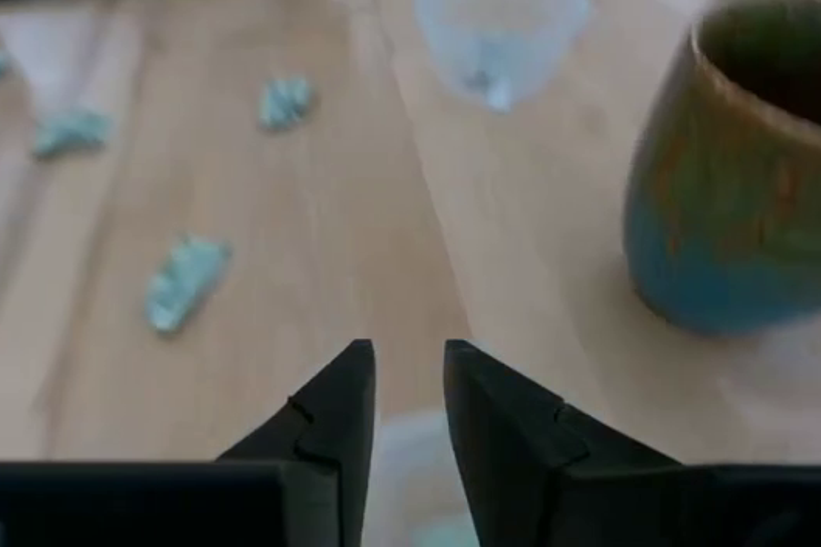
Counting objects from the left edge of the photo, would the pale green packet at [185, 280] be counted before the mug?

Yes.

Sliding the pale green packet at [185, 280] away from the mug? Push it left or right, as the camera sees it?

Left.

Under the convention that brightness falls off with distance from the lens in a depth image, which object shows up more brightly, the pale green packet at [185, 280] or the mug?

The mug.

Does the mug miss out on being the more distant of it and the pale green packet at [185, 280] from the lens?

Yes.

